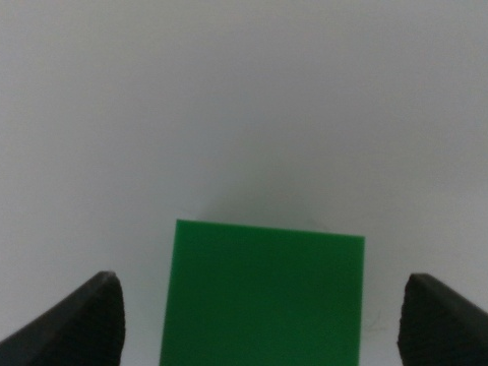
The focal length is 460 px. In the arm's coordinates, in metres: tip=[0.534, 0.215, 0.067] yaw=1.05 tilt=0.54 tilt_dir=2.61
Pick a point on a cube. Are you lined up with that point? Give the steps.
Cube: at (264, 295)
Spot straight below the gripper: (264, 303)
Offset right in the image ≈ 0.000 m
Offset up in the image ≈ 0.002 m
Image right, in the arm's axes = (cos(yaw), sin(yaw)) = (cos(1.05), sin(1.05)) = (0.498, 0.867)
Image up, in the arm's axes = (-sin(yaw), cos(yaw)) = (-0.867, 0.498)
Move = offset right × image right + offset up × image up = 0.000 × (0.498, 0.867) + 0.002 × (-0.867, 0.498) = (-0.002, 0.001) m
Goal = tip + move = (0.534, 0.215) + (-0.002, 0.001) = (0.532, 0.216) m
Distance to move = √((-0.002)² + 0.001²) = 0.002 m
Lined up (within 0.02 m)? 0.002 < 0.02, so yes
